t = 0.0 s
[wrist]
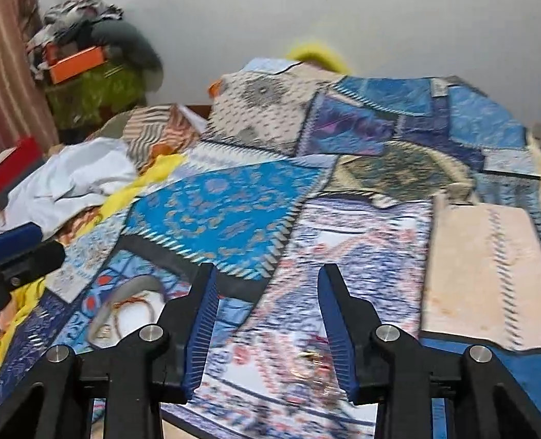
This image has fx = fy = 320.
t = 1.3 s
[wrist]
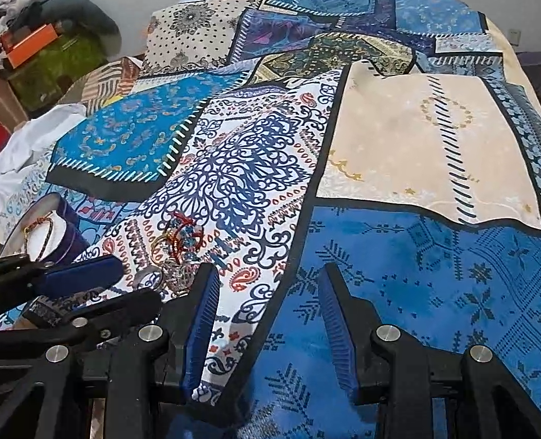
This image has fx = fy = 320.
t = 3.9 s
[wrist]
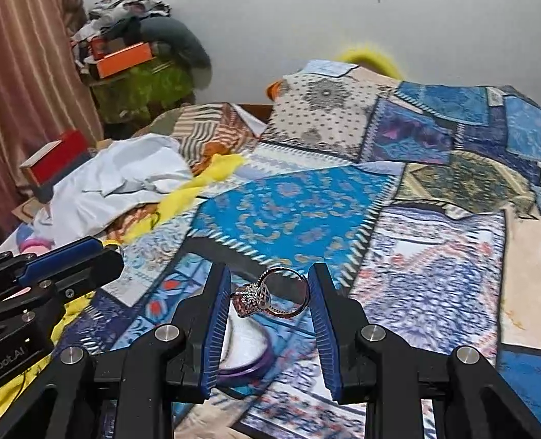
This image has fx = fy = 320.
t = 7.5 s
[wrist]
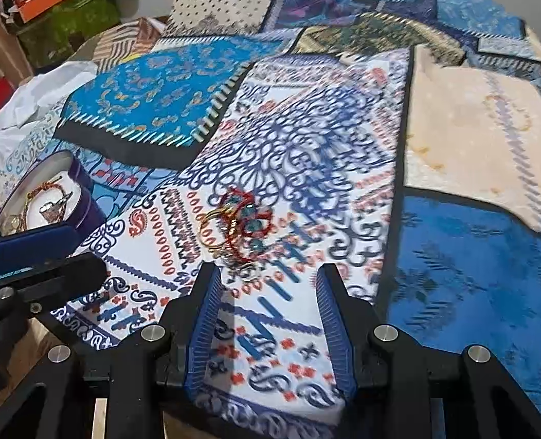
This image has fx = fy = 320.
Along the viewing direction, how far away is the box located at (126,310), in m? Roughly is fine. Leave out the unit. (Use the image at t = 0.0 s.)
0.29
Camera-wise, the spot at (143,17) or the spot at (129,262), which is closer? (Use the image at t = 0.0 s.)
spot at (129,262)
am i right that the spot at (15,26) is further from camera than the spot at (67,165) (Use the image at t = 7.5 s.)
yes
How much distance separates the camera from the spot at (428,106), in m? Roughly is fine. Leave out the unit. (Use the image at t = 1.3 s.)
0.27
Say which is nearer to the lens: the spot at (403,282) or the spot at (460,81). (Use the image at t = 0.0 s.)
spot at (403,282)
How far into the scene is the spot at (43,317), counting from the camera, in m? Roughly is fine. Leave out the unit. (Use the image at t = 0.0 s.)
0.34
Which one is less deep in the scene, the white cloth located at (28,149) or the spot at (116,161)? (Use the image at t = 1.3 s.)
spot at (116,161)
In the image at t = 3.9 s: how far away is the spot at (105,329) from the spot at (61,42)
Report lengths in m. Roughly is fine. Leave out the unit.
1.80
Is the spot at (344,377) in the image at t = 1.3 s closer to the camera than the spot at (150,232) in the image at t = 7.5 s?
yes
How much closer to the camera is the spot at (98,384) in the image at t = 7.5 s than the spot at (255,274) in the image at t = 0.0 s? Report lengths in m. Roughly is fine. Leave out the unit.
0.28
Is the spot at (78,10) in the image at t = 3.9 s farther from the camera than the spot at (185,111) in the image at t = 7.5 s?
yes
